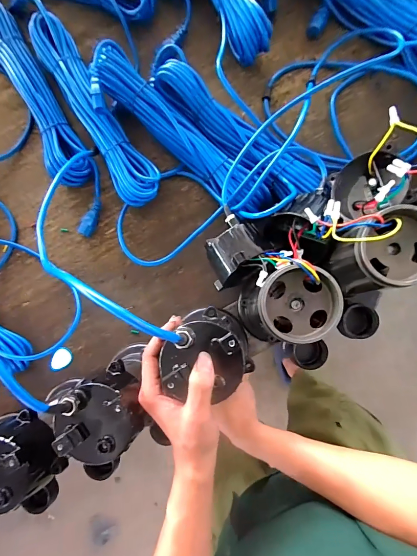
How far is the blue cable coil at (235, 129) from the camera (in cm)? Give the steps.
Endpoints: (156, 54), (311, 191)
True span ≈ 33.1 cm
Span in the image = √((311 − 156)² + (191 − 54)²) = 207 px
Focal length ≈ 310 px
Depth = focal length × true span ÷ span in the image = 310 × 33.1 ÷ 207 = 49.6 cm
